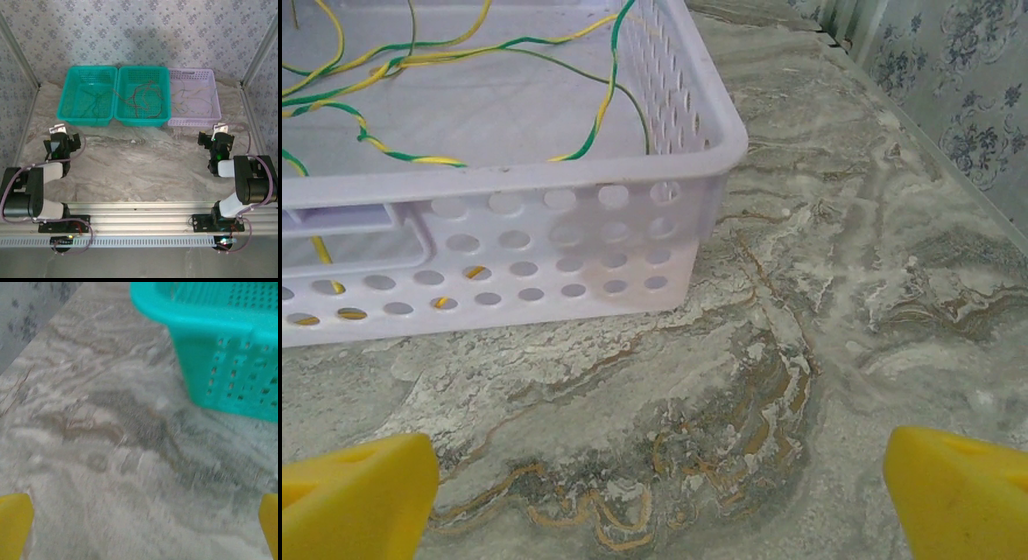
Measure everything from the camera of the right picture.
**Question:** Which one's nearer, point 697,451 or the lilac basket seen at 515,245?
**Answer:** The lilac basket seen at 515,245.

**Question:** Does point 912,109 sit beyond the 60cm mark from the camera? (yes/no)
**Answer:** No.

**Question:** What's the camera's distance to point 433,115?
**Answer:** 26.0cm.

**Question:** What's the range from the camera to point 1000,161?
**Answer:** 31.1cm.

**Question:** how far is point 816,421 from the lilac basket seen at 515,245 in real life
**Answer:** 11.9cm.

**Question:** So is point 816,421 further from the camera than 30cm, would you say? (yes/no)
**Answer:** No.

